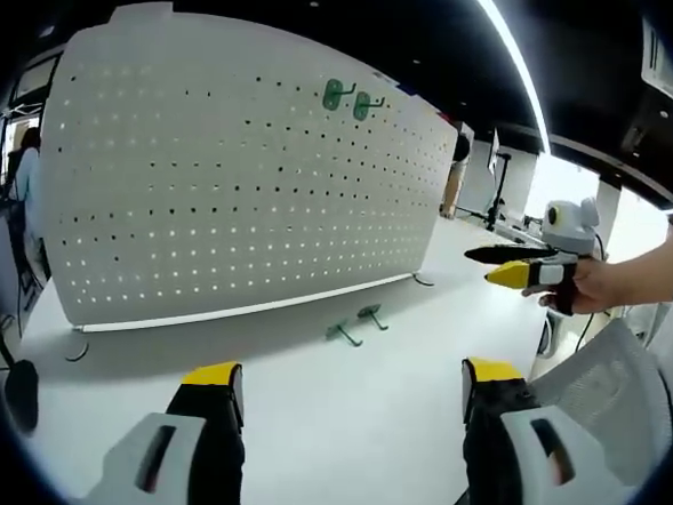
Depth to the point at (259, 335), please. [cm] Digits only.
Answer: 30.0
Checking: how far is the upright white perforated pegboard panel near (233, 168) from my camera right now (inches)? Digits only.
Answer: 9.6
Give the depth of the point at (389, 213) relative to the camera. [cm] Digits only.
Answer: 42.8
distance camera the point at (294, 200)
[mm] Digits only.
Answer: 309
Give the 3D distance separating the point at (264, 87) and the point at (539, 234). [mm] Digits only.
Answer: 4151
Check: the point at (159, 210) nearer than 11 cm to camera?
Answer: no
